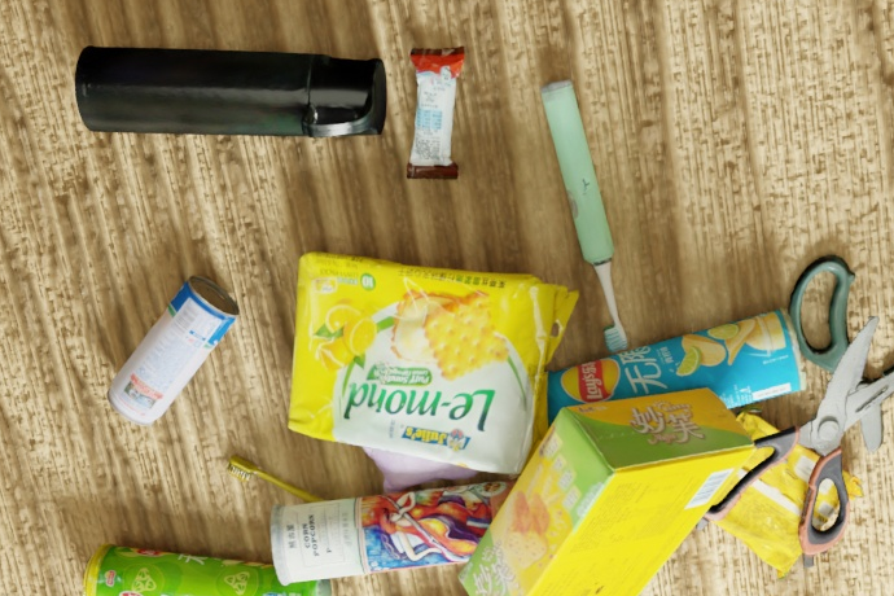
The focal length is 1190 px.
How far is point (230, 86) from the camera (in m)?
0.916
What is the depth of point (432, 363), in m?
0.939
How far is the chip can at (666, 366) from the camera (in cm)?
97.4
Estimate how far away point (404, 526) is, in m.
0.997
